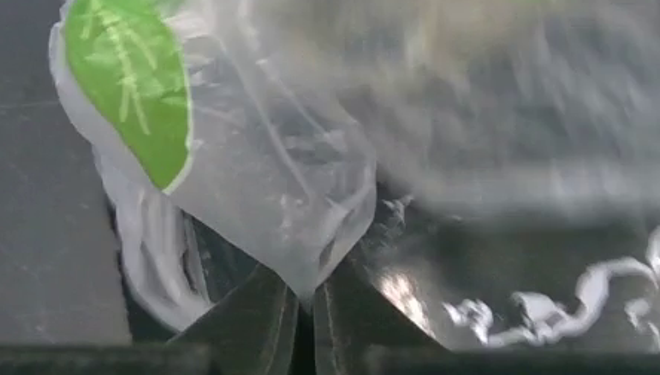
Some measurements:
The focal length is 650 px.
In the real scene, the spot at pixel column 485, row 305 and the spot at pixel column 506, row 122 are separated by 10 centimetres, point to point.
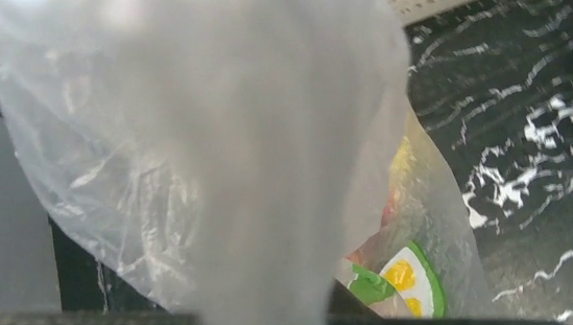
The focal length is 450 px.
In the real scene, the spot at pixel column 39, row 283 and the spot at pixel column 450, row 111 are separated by 45 centimetres, point to point.
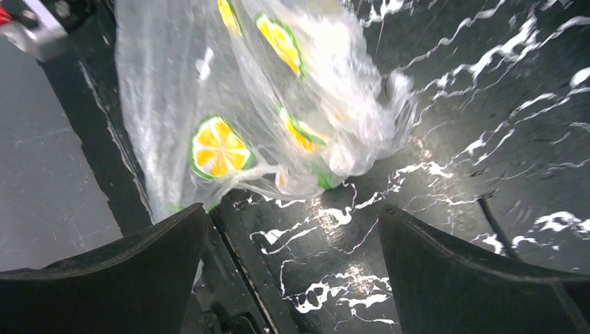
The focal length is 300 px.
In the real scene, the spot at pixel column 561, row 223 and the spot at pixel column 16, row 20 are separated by 46 centimetres, point to point.
